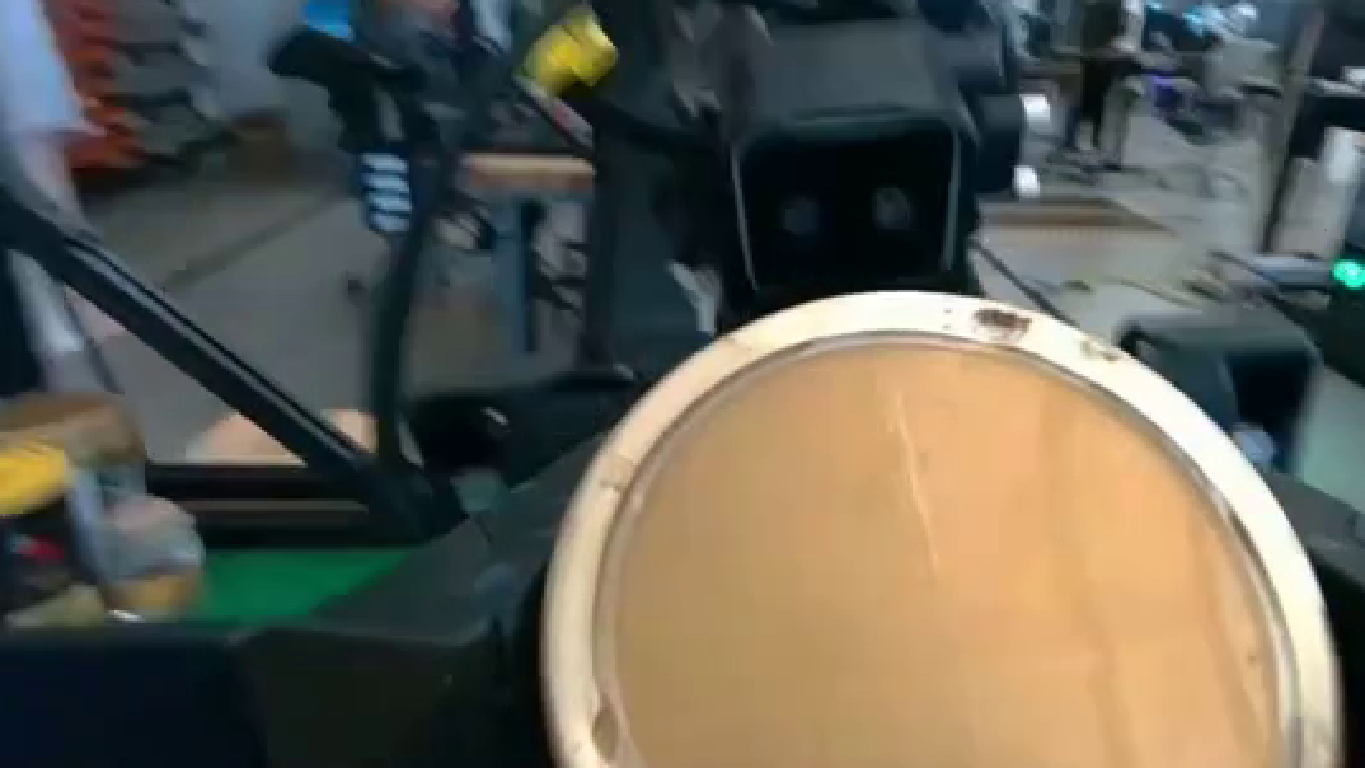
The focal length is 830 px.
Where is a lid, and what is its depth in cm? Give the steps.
Position in the image: (929, 558)
Opposite edges: (560, 535), (1295, 535)
Span in the image = 1295 − 560 = 735 px
Physical span ≈ 6.4 cm
Depth = focal length × physical span ÷ span in the image = 830 × 6.4 ÷ 735 = 7.2 cm
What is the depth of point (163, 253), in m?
3.716
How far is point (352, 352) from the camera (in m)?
2.934
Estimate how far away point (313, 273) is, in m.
3.748
